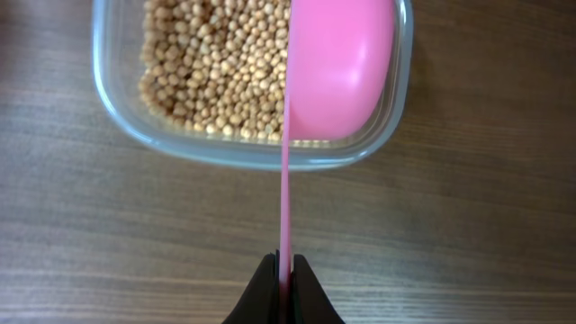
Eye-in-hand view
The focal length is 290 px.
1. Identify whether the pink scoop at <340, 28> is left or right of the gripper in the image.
right
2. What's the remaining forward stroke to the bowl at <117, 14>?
about 3.3 in
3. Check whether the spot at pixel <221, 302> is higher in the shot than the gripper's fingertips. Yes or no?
no
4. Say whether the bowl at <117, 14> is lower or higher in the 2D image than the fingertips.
higher
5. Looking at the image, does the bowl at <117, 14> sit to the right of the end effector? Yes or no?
no
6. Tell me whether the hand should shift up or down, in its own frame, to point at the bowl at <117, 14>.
up
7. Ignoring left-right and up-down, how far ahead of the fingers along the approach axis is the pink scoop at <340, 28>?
about 1.1 in
